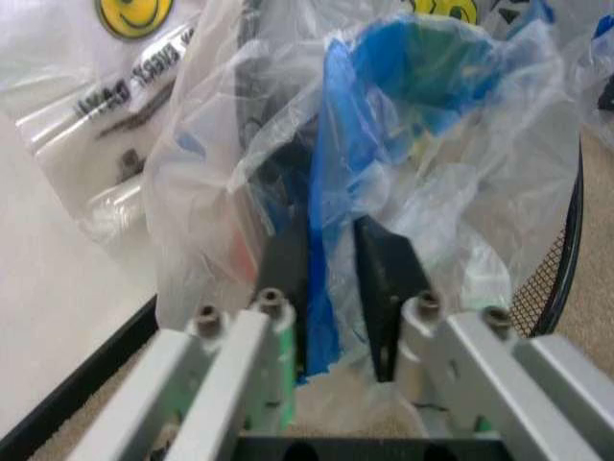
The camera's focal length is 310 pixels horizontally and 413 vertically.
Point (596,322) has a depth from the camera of 0.458 m.
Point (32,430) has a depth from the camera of 0.455 m.
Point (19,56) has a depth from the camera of 0.281 m.
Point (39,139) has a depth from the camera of 0.308 m.
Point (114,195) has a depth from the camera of 0.379 m.
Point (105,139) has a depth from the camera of 0.347 m.
